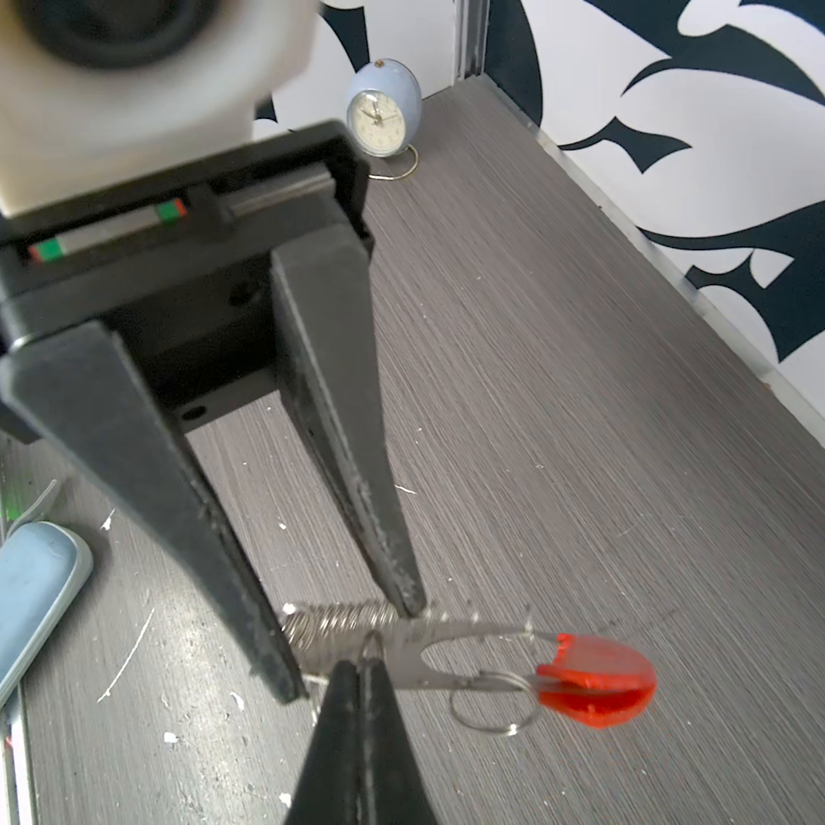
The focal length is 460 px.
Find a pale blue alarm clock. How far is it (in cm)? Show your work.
Location: (383, 113)
Edges: (349, 104), (420, 111)
Span in the image = sqrt((420 - 349)^2 + (111 - 104)^2) = 71 px
Actual span: about 8.0 cm
Depth = focal length * actual span / span in the image = 460 * 8.0 / 71 = 51.8 cm
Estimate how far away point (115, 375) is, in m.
0.086
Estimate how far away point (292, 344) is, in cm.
11.2
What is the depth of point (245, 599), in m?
0.090
